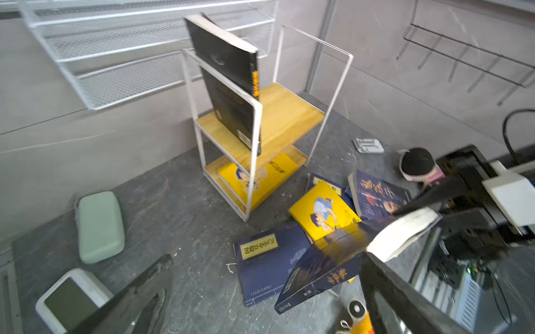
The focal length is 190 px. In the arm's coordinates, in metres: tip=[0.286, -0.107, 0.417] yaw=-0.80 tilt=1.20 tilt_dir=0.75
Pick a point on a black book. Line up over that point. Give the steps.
Black book: at (228, 75)
Spot straight below the gripper: (252, 322)
Gap right in the image ≈ -0.053 m
Gap up in the image ≈ 0.251 m
Image right, in the arm's axes = (cos(yaw), sin(yaw)) = (cos(-0.80), sin(-0.80)) = (0.697, -0.717)
Image up, in the arm's axes = (-sin(yaw), cos(yaw)) = (0.717, 0.697)
Move = gap right × image right + gap up × image up = -0.053 × (0.697, -0.717) + 0.251 × (0.717, 0.697) = (0.143, 0.213) m
Target = tip + move = (0.286, -0.107) + (0.143, 0.213) = (0.429, 0.106) m
Distance to move = √(0.143² + 0.213²) = 0.257 m
Already lined up (within 0.02 m)? 0.257 ≥ 0.02, so no
